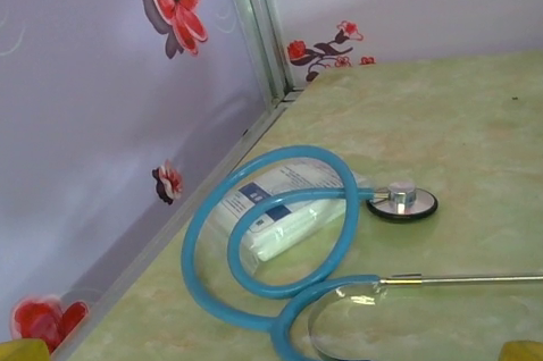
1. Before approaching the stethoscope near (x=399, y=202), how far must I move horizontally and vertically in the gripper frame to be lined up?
right by 81 millimeters, down by 72 millimeters
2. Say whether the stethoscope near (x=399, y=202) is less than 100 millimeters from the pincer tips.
no
